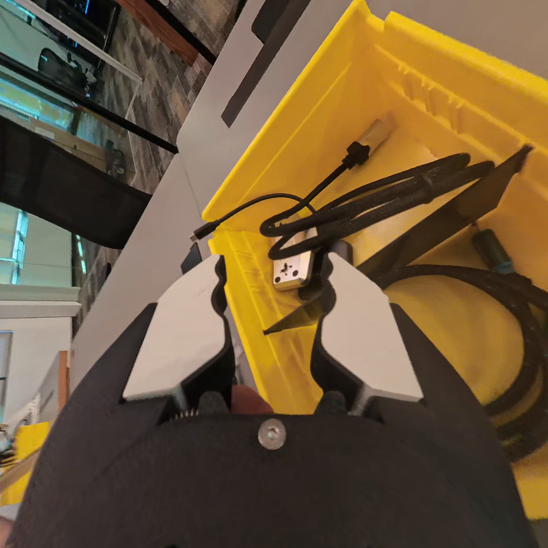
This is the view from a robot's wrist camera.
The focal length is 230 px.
* **farther item, the yellow bin near <296, 124> vs the black divider near <444, 219>:** The yellow bin.
* **closest between the small silver switch box near <292, 271> and the spot at pixel <497, 280>:** The spot at pixel <497, 280>.
* **distance camera to the spot at pixel <254, 308>:** 22 centimetres.
